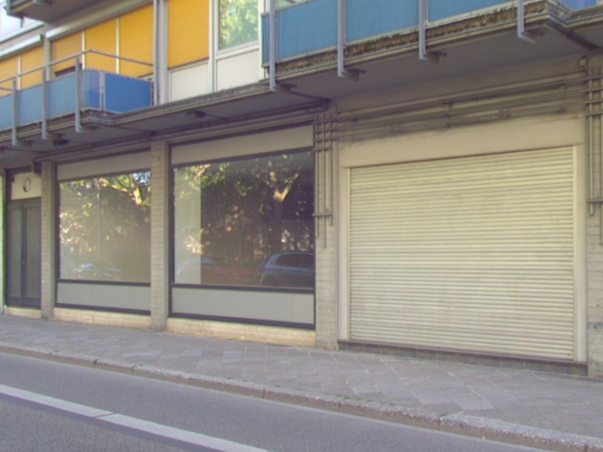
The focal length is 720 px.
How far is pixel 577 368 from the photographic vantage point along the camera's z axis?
8.13 meters

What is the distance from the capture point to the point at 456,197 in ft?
30.4

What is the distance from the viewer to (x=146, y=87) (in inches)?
520

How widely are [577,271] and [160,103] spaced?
804cm

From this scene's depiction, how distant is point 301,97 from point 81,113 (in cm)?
435

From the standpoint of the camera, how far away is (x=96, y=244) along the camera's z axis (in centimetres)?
1656

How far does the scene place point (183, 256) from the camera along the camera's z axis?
43.9 ft

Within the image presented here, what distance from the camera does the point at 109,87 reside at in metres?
12.6

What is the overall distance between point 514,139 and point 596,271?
1.83m

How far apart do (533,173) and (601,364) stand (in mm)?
2262

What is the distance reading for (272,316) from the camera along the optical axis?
11367 millimetres

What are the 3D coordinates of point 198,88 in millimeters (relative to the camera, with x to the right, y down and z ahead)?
(-1815, -2355, 12742)

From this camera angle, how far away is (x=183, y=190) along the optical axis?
13.4 m

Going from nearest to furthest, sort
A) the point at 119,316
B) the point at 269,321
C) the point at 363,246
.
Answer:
the point at 363,246
the point at 269,321
the point at 119,316

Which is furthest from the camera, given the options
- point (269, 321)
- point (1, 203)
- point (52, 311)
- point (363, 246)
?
point (1, 203)

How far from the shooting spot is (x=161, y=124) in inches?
485

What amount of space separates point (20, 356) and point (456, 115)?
782 cm

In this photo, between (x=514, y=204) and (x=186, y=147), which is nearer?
(x=514, y=204)

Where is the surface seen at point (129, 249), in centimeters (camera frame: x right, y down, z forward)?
(-410, 55, 1722)

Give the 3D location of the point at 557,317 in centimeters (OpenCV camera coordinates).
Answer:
(296, 103, 833)

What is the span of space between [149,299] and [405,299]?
226 inches

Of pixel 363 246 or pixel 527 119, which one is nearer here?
pixel 527 119

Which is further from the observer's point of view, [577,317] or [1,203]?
[1,203]
